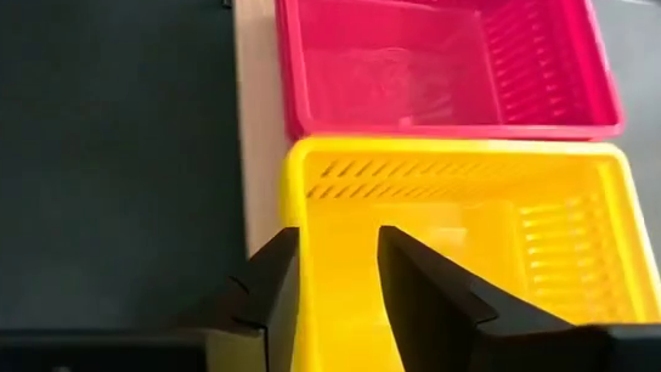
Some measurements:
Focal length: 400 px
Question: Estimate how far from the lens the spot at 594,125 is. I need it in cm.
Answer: 19.0 cm.

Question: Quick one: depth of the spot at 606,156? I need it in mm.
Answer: 175 mm.

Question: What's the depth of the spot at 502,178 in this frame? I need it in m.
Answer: 0.187 m.

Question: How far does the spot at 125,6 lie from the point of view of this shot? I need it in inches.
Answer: 9.4 in.

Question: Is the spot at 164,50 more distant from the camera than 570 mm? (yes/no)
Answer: No.

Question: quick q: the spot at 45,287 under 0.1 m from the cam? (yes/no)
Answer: No.

